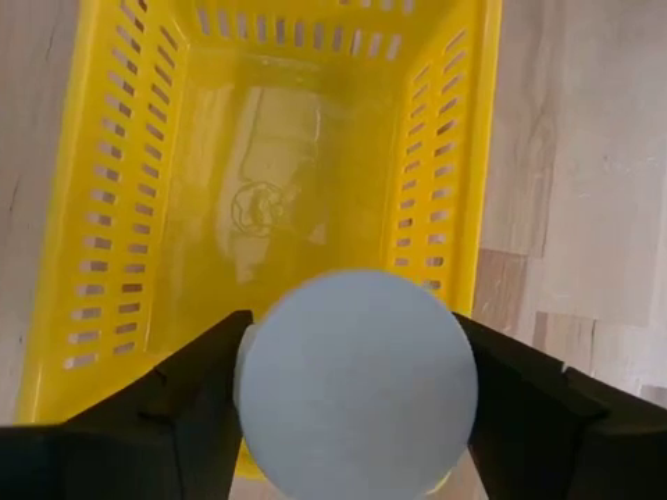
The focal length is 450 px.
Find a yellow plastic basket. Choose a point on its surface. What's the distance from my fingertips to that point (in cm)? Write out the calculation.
Where the fingertips would meet: at (353, 327), depth: about 10.9 cm
Yellow plastic basket: at (271, 159), depth: about 17.7 cm
Ahead = object depth - fingertip depth = 17.7 - 10.9 = 6.8 cm
Right of the fingertips: about -2.6 cm
Down from the fingertips: about -5.5 cm
Total distance = sqrt(ahead^2 + right^2 + down^2) = sqrt(6.8^2 + (-2.6)^2 + (-5.5)^2) = 9.1 cm
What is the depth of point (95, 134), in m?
0.126
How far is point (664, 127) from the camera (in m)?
0.185
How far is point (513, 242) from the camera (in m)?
0.180
